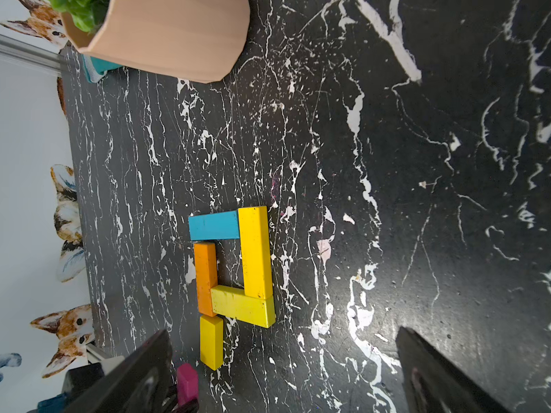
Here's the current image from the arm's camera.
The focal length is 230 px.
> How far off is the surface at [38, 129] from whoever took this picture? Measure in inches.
24.5 inches
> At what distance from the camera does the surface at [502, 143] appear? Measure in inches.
5.3 inches
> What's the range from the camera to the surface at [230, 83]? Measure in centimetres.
26.6 centimetres
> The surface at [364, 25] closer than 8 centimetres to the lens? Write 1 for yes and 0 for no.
0
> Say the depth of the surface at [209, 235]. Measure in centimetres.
28.6 centimetres
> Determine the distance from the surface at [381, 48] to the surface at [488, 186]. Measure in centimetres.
11.7 centimetres
